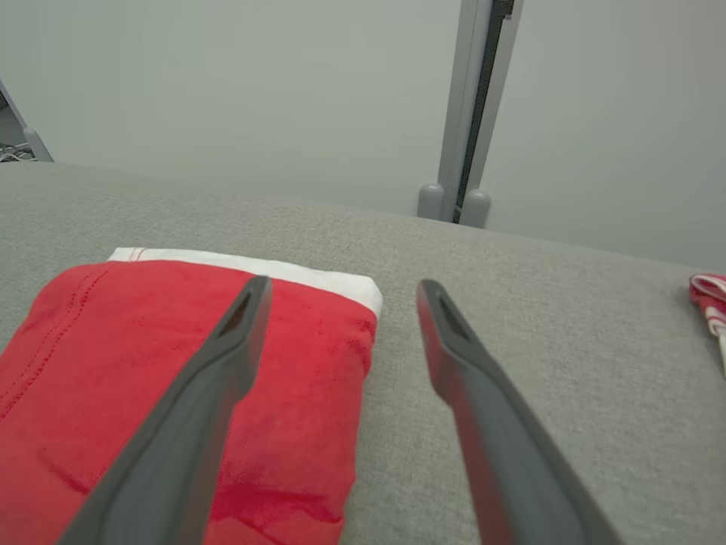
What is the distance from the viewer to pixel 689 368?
8.18 inches

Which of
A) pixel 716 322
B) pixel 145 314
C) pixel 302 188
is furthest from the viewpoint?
pixel 302 188

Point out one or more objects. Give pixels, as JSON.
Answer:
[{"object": "red garment", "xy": [169, 364]}]

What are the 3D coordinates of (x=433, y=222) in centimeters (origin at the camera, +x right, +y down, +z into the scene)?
(6.3, -4.5, 33.2)

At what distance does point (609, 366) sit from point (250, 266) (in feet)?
0.664

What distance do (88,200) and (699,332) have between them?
510 millimetres

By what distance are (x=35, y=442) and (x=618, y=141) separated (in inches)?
23.60

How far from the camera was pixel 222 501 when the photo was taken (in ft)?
0.406

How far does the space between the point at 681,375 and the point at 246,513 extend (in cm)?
23.0

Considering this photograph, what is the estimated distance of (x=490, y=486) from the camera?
62mm

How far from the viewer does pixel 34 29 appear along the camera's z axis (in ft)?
2.076

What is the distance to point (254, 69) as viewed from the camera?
55.4 centimetres

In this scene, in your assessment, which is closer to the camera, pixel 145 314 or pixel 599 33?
pixel 145 314

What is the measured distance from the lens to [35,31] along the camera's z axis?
0.635 meters

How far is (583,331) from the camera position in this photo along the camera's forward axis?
0.226 metres

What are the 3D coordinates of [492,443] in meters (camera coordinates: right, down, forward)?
(0.022, 0.030, 0.065)

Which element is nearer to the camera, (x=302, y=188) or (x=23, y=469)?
(x=23, y=469)

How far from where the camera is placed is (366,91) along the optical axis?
1.718 ft
